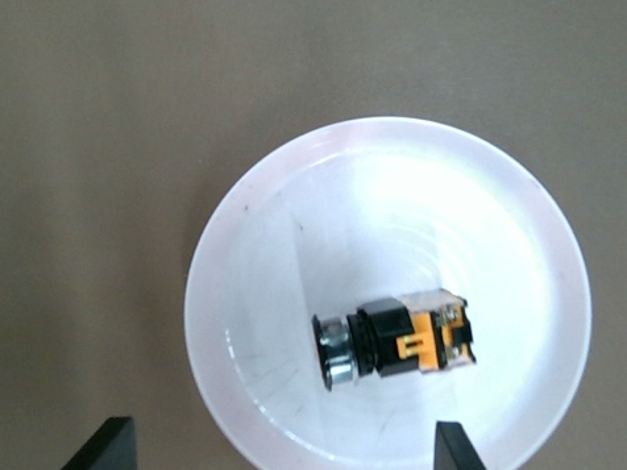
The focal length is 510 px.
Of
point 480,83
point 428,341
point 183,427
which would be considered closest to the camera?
point 428,341

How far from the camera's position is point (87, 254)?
10.27 inches

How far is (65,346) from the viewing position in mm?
265

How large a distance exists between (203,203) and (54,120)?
0.086 m

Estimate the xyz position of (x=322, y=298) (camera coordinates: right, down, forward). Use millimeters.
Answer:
(4, 31, 247)

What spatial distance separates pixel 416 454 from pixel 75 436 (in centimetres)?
17.9

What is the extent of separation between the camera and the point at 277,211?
245 millimetres

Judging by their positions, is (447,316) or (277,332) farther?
(277,332)

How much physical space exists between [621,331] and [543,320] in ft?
0.142

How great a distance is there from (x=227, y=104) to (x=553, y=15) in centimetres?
15.9

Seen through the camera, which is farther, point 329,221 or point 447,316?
point 329,221

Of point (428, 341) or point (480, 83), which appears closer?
point (428, 341)

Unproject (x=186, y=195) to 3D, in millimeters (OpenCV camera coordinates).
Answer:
(-63, -20, 255)

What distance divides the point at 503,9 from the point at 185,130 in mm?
161

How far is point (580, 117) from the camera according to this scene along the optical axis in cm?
23.7

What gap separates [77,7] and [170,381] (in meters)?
0.192

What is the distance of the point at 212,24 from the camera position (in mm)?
247

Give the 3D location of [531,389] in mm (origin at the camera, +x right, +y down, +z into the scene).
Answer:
(103, 73, 235)

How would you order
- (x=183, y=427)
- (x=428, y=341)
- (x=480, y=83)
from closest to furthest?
1. (x=428, y=341)
2. (x=480, y=83)
3. (x=183, y=427)

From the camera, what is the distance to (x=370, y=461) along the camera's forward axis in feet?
0.818

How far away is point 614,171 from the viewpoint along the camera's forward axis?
238 millimetres

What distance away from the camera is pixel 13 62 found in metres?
0.257

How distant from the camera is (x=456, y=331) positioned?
21.3cm
